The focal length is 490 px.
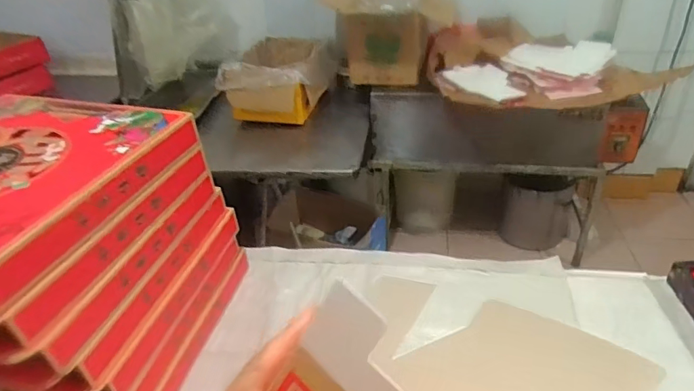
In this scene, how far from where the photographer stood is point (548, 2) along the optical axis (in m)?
1.840

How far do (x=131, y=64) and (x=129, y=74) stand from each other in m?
0.043

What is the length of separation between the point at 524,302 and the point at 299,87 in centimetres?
105.0

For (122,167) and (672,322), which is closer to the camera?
(122,167)

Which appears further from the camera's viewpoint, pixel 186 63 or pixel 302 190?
pixel 302 190

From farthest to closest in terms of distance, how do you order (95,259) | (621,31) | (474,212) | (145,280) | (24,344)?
(474,212) → (621,31) → (145,280) → (95,259) → (24,344)

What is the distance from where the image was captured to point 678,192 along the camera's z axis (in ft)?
6.805

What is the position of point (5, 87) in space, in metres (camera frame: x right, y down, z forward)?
(-1.458, -0.462, 2.221)

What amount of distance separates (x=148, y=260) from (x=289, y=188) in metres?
1.400

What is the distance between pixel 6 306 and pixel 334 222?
1.761m

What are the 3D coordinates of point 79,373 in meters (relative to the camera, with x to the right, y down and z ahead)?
(-0.375, 0.252, 0.711)

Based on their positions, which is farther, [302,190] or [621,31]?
[302,190]

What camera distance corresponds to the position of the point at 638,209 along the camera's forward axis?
2105 millimetres

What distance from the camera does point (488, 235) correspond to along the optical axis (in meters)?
2.140

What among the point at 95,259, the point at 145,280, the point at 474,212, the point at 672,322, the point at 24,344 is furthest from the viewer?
the point at 474,212

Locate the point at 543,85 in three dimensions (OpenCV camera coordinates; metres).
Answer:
(0.654, -0.368, 1.613)

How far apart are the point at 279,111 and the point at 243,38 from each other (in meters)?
0.513

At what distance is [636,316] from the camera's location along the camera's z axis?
3.156ft

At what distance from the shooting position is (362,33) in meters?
1.701

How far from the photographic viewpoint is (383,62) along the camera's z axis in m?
1.736

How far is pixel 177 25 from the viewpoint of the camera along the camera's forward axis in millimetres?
1865

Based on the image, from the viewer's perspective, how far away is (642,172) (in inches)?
79.93

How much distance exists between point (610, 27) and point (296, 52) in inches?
48.06
